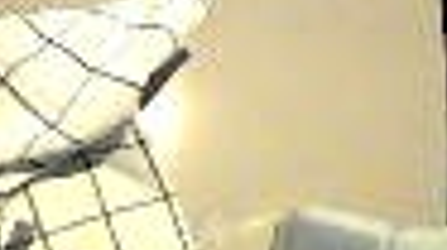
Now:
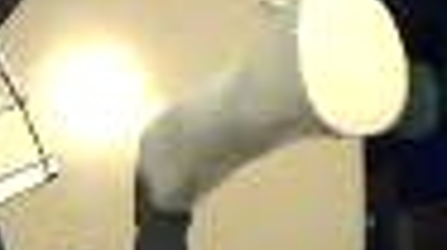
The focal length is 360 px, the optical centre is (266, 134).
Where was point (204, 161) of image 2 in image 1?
out of view
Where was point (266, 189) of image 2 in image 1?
out of view
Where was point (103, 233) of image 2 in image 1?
out of view
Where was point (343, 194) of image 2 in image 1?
out of view
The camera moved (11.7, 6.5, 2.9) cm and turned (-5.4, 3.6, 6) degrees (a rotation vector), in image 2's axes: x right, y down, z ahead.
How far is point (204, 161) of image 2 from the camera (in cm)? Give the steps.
Match in image 1: out of view, so can't triangulate
Depth ≈ 21.2 cm
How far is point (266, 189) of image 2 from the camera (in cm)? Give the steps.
Match in image 1: out of view, so can't triangulate
Depth ≈ 40.0 cm
